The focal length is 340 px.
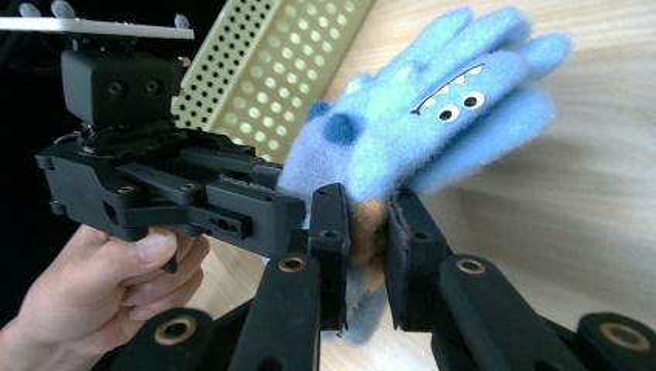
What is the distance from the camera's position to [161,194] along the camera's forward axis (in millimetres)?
133

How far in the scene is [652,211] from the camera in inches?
4.71

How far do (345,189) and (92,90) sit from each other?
0.450ft

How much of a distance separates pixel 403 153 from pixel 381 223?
0.065 ft

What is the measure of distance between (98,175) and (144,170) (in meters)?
0.017

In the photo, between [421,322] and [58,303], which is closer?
[421,322]

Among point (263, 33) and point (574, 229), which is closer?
point (574, 229)

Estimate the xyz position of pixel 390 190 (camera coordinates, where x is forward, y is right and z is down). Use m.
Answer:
(0.092, 0.017, 0.001)

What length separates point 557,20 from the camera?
17.6 cm

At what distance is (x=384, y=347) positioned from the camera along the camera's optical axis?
17.4 centimetres

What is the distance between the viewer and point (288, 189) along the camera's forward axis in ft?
0.402

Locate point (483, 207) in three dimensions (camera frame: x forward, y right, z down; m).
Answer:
(0.165, 0.077, 0.011)

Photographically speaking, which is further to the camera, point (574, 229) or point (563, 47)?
point (574, 229)

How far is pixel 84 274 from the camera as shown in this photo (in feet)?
0.499

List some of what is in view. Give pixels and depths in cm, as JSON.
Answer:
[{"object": "glove", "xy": [433, 116], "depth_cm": 8.4}]

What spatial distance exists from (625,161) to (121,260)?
8.42 inches

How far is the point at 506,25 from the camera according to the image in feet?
0.274

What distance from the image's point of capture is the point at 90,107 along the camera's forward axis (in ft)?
0.519
